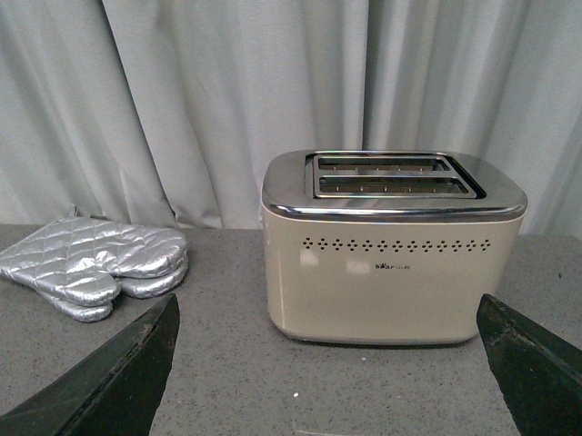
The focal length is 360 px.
object width the toaster:
23.6cm
depth at the toaster:
32.7cm
